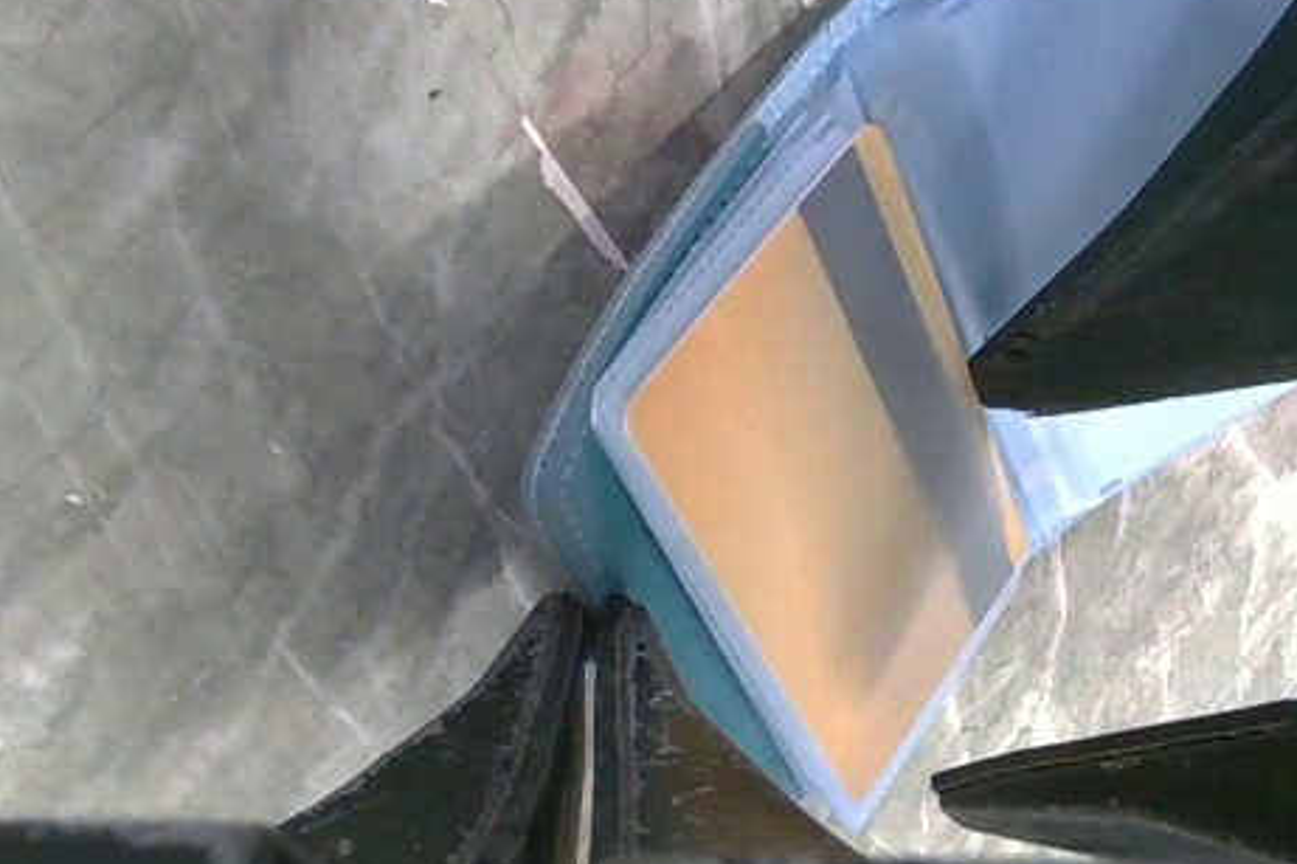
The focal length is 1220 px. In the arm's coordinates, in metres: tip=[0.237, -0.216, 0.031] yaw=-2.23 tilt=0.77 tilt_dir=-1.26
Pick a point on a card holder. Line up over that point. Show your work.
Card holder: at (1050, 37)
Going straight down, the gripper lands at: (524, 568)
Offset right in the image: about 0.077 m
Offset up in the image: about 0.072 m
Image right, in the arm's axes = (cos(yaw), sin(yaw)) = (cos(-2.23), sin(-2.23)) = (-0.612, -0.790)
Image up, in the arm's axes = (-sin(yaw), cos(yaw)) = (0.790, -0.612)
Move = offset right * image right + offset up * image up = 0.077 * (-0.612, -0.790) + 0.072 * (0.790, -0.612) = (0.010, -0.105) m
New position = tip + move = (0.237, -0.216) + (0.010, -0.105) = (0.247, -0.321) m
Length of the move = sqrt(0.010^2 + (-0.105)^2) = 0.105 m
Lined up to begin with (within 0.02 m)? 0.105 >= 0.02, so no
